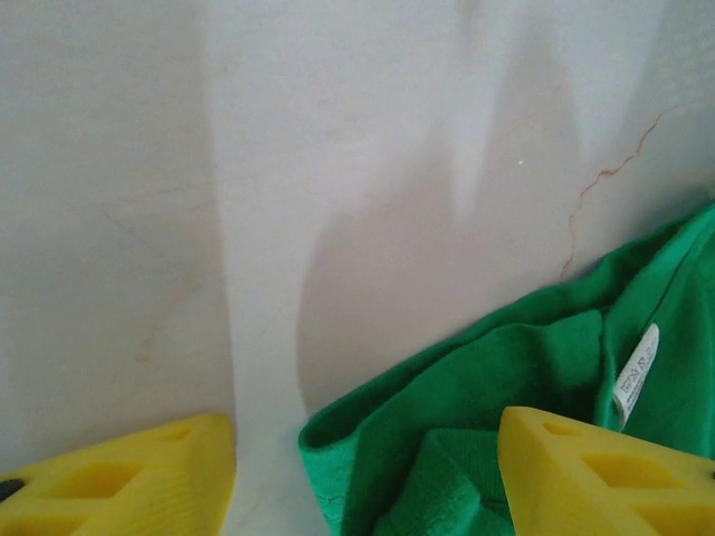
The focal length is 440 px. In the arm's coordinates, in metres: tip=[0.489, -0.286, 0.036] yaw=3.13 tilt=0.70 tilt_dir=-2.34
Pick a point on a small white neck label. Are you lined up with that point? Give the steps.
Small white neck label: pixel (629, 384)
Spot straight below the gripper: (359, 427)
Offset right in the image ≈ 0.085 m
Offset up in the image ≈ 0.001 m
Image right, in the arm's axes = (cos(yaw), sin(yaw)) = (cos(3.13), sin(3.13)) = (-1.000, 0.012)
Image up, in the arm's axes = (-sin(yaw), cos(yaw)) = (-0.012, -1.000)
Move = offset right × image right + offset up × image up = 0.085 × (-1.000, 0.012) + 0.001 × (-0.012, -1.000) = (-0.085, 0.000) m
New position = tip + move = (0.489, -0.286) + (-0.085, 0.000) = (0.404, -0.286) m
Length of the move = √((-0.085)² + 0.000²) = 0.085 m
Lined up (within 0.02 m)? 0.085 ≥ 0.02, so no
